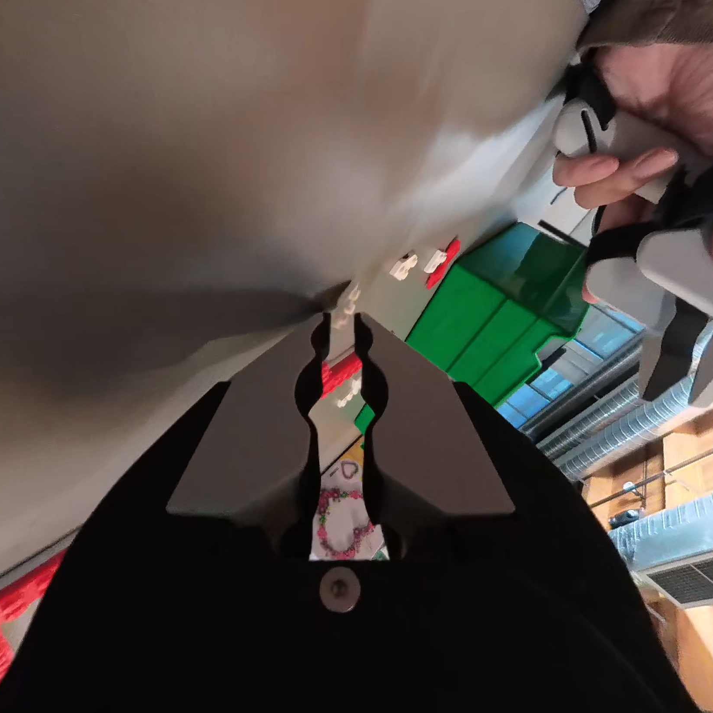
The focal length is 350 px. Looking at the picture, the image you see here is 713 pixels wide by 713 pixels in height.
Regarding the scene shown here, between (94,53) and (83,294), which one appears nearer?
(94,53)

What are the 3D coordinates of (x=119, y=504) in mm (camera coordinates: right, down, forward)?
(-45, 28, 65)

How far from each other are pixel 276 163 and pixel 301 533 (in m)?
0.32

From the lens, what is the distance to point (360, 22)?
0.07m

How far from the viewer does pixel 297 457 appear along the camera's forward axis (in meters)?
0.07

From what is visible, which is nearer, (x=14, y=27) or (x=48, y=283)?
(x=14, y=27)

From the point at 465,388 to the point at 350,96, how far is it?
0.08m

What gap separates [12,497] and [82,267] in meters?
0.06

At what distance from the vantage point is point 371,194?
11.8cm

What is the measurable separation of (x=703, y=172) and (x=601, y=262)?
0.05m

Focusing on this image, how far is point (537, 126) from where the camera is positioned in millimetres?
216

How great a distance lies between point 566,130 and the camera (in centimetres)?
18.2

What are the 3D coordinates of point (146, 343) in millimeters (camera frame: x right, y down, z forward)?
(-51, -3, 82)

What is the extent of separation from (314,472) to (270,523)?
1.3cm

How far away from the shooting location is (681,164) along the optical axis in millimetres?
165

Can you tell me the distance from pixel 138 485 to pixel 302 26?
0.09 meters

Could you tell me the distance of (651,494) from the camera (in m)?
4.18

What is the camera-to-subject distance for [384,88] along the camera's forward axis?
0.289 ft

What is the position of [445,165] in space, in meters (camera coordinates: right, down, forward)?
(0.037, -0.081, 0.149)

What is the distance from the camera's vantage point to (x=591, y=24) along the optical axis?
162mm
